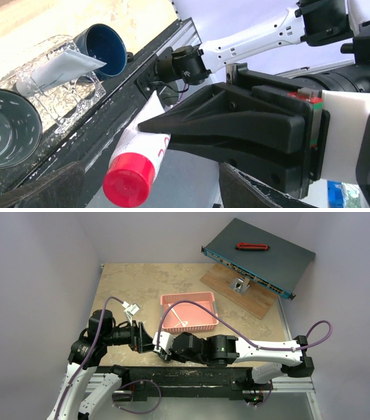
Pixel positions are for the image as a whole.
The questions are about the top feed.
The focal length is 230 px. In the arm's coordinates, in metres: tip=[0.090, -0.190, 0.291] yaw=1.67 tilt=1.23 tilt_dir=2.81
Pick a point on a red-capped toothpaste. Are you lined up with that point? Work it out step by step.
Red-capped toothpaste: pixel (140, 150)
Going straight down, the gripper lands at: (150, 165)
Error right in the picture ≈ -0.011 m
Error up in the picture ≈ 0.008 m
Picture right, in the arm's axes = (cos(yaw), sin(yaw)) = (cos(1.67), sin(1.67)) = (-0.099, 0.995)
Picture up, in the arm's axes = (-sin(yaw), cos(yaw)) = (-0.995, -0.099)
Move = error right · picture right + error up · picture up = -0.011 · (-0.099, 0.995) + 0.008 · (-0.995, -0.099) = (-0.007, -0.012) m
New position = tip + move = (0.090, -0.190) + (-0.007, -0.012) = (0.083, -0.202) m
Distance to move = √((-0.007)² + (-0.012)²) = 0.014 m
Lined up (within 0.02 m)? 0.014 < 0.02, so yes
